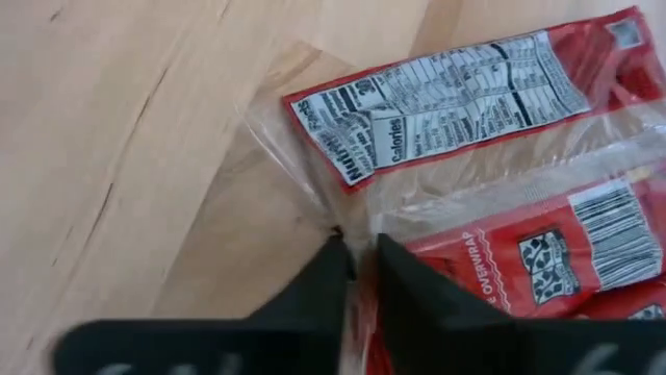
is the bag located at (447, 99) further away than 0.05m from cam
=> Yep.
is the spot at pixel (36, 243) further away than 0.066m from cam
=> Yep.
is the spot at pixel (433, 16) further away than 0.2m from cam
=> Nope.
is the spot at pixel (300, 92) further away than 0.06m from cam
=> Yep.
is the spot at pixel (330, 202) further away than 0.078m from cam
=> Yep.
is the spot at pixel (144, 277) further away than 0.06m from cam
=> Yep.
